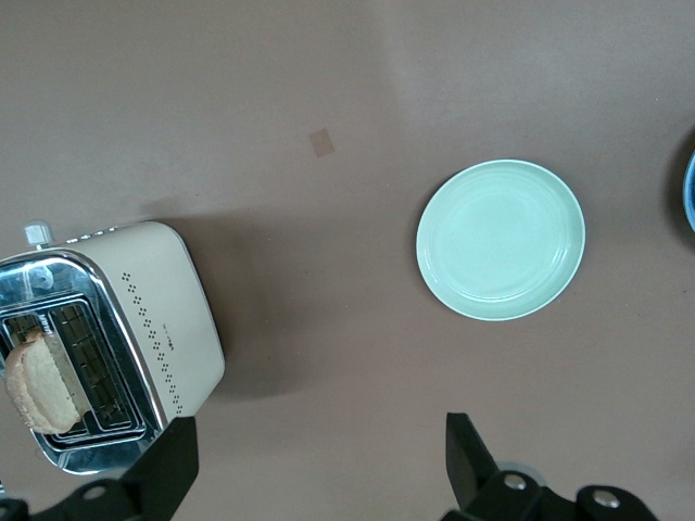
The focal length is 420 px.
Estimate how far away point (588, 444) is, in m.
0.597
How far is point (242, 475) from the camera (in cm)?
66.7
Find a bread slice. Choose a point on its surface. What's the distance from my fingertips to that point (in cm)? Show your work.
Where the fingertips would meet: at (324, 424), depth ≈ 16.4 cm
Bread slice: at (38, 381), depth ≈ 39.5 cm
Ahead = object depth - fingertip depth = 39.5 - 16.4 = 23.1 cm
Right of the fingertips ≈ -28.6 cm
Down from the fingertips ≈ 4.8 cm
Straight-line distance = sqrt(ahead^2 + right^2 + down^2) = sqrt(23.1^2 + (-28.6)^2 + 4.8^2) = 37.1 cm
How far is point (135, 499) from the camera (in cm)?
10.9
